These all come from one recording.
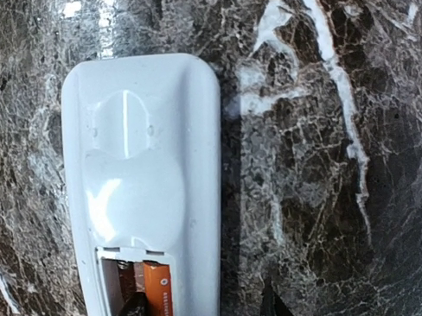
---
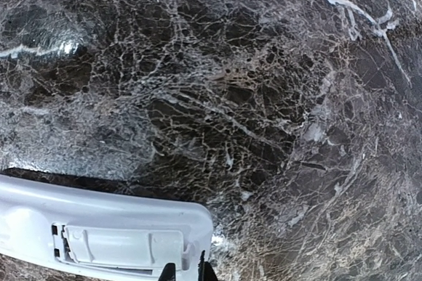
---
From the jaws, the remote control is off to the left as seen in the photo.
